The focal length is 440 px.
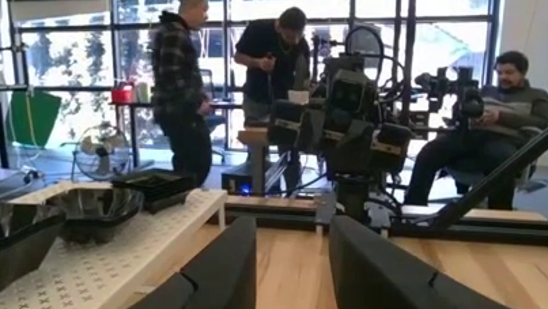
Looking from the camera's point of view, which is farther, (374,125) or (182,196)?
(374,125)

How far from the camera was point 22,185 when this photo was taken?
12.599 feet

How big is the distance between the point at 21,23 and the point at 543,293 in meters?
5.24

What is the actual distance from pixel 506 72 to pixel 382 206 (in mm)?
2918

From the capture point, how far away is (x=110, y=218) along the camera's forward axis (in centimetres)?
32.4

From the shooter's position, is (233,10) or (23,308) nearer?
(23,308)

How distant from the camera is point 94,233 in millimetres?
357

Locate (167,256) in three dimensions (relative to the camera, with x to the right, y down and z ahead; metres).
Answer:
(-0.085, 0.081, 0.347)

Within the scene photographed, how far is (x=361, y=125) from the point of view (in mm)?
567

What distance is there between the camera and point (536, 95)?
320.9cm

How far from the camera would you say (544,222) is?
2.499ft

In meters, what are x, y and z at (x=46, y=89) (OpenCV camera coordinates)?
(-2.429, -0.698, 4.596)

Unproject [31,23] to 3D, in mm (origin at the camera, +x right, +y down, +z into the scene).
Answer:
(-2562, -1380, 4543)

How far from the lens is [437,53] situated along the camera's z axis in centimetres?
423.1

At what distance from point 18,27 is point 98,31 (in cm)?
89.8

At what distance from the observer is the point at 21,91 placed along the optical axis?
14.418 feet

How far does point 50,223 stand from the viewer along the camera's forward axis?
0.29 meters

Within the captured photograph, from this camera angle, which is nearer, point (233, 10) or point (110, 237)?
point (110, 237)

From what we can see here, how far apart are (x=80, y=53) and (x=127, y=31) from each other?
1.820 ft

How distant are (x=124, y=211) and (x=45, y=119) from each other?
4693mm

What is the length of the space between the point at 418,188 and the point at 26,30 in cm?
421.2

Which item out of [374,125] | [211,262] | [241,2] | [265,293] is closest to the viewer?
[211,262]

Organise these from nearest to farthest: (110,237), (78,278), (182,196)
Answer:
(78,278) < (110,237) < (182,196)
